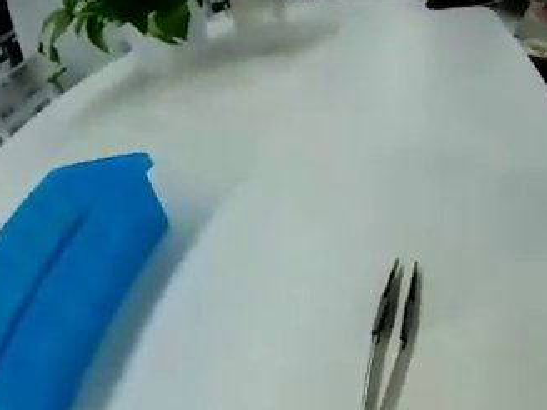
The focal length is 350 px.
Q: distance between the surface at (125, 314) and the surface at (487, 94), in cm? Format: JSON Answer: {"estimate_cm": 40.1}
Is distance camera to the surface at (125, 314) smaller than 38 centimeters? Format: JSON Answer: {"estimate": true}
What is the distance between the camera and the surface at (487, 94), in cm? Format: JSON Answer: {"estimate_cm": 33.5}
